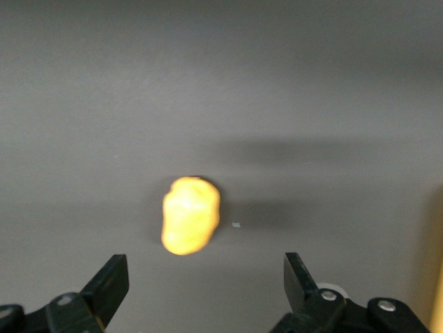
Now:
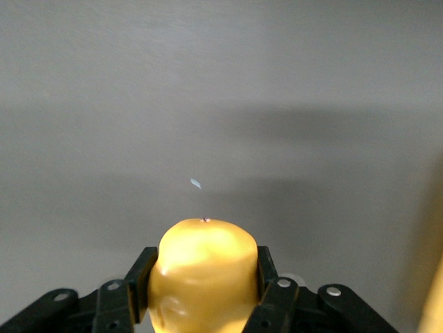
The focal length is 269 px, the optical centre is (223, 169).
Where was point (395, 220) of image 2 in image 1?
[401, 250]
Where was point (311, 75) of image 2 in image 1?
[329, 139]
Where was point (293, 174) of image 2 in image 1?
[317, 215]
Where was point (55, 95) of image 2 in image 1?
[123, 157]
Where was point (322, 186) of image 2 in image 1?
[340, 224]
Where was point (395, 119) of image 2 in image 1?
[394, 170]
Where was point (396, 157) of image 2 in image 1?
[398, 198]
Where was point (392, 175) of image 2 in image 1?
[396, 213]
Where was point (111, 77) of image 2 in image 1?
[172, 143]
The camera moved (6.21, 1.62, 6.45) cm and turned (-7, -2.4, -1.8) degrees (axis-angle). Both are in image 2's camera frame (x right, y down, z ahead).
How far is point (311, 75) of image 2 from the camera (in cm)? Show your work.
Match in image 1: (329, 139)
Lens distortion: small
Without the rotation = (329, 139) rotated by (7, 2.4, 1.8) degrees = (346, 108)
Disparity in x = 346 − 311 = 35 px
Pixels from centre = 346 − 223 = 123 px
Depth = (focal length × move right − pixels from centre × move ahead) ÷ disparity = (269 × 6.21 − 123 × 6.45) ÷ 35 = (1670.49 − 793.35) ÷ 35 = 877.14 ÷ 35 = 25.1 cm
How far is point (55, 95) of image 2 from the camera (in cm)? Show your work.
Match in image 1: (123, 157)
Lens distortion: small
Without the rotation = (123, 157) rotated by (7, 2.4, 1.8) degrees = (135, 121)
Disparity in x = 135 − 55 = 80 px
Pixels from centre = 135 − 223 = -88 px
Depth = (focal length × move right − pixels from centre × move ahead) ÷ disparity = (269 × 6.21 − (-88) × 6.45) ÷ 80 = (1670.49 − (-567.6)) ÷ 80 = 2238.09 ÷ 80 = 28.0 cm
